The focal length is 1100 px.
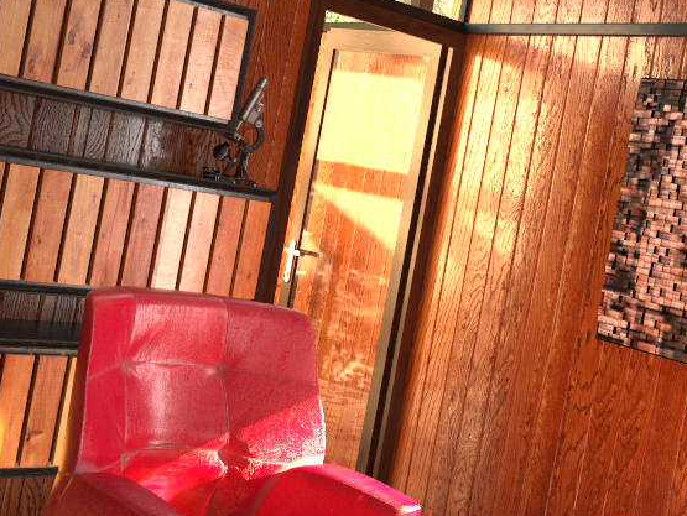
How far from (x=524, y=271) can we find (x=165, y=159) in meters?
1.32

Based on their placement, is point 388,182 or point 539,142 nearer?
point 539,142

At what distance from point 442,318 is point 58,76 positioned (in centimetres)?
182

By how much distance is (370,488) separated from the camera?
232 centimetres

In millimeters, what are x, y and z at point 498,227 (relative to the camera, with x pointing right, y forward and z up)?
(574, 4048, 114)

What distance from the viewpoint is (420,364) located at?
14.2 ft

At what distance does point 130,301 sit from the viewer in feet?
7.99

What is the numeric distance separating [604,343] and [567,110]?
0.84 metres

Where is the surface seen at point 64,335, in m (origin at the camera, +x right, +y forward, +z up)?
(-0.80, 3.28, -0.22)

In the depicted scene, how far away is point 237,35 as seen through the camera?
3.33 meters

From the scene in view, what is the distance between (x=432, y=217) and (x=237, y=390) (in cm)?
190

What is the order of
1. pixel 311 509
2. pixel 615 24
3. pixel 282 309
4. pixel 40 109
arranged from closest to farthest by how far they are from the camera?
1. pixel 311 509
2. pixel 282 309
3. pixel 40 109
4. pixel 615 24

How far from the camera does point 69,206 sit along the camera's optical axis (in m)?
3.13

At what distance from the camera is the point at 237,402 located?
8.44 ft

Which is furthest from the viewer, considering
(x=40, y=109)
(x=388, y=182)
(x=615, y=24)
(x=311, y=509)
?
(x=388, y=182)

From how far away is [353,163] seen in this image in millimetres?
4596

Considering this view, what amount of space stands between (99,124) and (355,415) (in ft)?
5.50

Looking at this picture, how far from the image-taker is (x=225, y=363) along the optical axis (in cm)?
260

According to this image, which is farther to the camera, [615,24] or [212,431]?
[615,24]

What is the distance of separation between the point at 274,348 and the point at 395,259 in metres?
1.85

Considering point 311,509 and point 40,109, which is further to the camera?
point 40,109

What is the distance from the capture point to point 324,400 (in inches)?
182

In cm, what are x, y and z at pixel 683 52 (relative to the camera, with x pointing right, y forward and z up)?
(110, 345, 66)
